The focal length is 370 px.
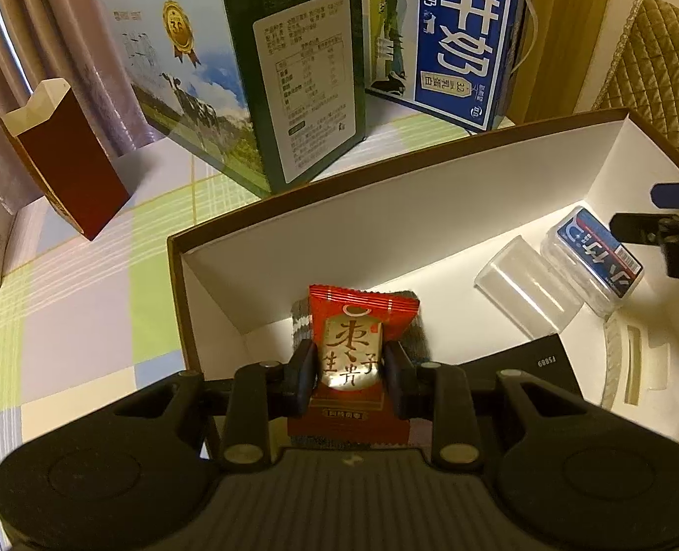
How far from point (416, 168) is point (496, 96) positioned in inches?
8.33

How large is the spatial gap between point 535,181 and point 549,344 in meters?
0.121

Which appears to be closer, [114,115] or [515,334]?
[515,334]

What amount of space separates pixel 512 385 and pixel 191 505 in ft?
0.256

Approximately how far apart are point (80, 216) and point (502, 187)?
14.71 inches

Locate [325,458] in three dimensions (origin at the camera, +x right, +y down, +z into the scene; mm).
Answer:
(-3, 33, 61)

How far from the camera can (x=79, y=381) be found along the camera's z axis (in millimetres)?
245

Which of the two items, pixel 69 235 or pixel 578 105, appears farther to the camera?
pixel 578 105

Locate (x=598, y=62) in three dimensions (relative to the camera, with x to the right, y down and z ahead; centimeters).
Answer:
(55.9, -45.6, 55.1)

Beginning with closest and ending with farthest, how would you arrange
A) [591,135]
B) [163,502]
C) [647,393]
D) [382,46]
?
[163,502]
[647,393]
[591,135]
[382,46]

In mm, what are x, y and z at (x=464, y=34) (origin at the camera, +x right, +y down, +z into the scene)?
(116, -227, 280)

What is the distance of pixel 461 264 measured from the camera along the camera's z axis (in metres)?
0.276

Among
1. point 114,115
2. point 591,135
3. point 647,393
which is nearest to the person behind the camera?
point 647,393

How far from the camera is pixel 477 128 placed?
0.357 m

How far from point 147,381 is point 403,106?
1.265 ft

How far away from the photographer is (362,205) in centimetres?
19.3

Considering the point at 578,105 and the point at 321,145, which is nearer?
the point at 321,145

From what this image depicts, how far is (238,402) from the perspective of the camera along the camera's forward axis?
81 millimetres

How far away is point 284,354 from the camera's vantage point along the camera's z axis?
249mm

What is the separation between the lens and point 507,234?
0.285m

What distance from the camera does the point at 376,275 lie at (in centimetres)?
25.8

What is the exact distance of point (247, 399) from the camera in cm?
8.3

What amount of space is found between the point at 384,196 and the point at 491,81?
0.723ft
